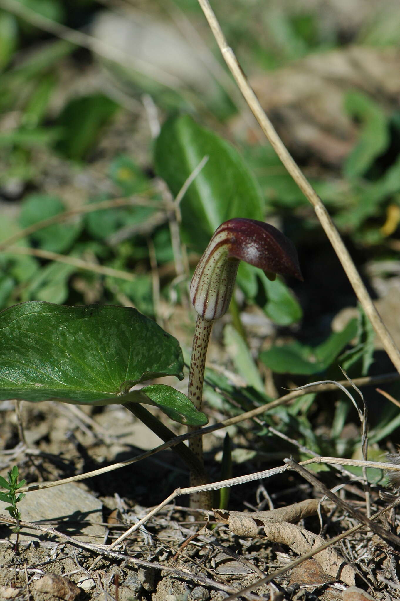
Check whether the width of the green leaf blade near (210, 182) is under 0.71 in.
Options: No | Yes

No

How far does the small stone near (309, 574) lie from the point of view of this shot?
Options: 38 in | 21 in | 6 in | 12 in

12 in

How much distance separates the camera from the dead brown leaf near (287, 538)?
Options: 12 in | 6 in

12 in

From the dead brown leaf near (287, 538), how far is the green leaf blade near (210, 182)?
Options: 8 in | 5 in

8 in

Along the viewing direction, how far away is the green leaf blade near (210, 182)?
Options: 4 in | 16 in | 8 in

16 in

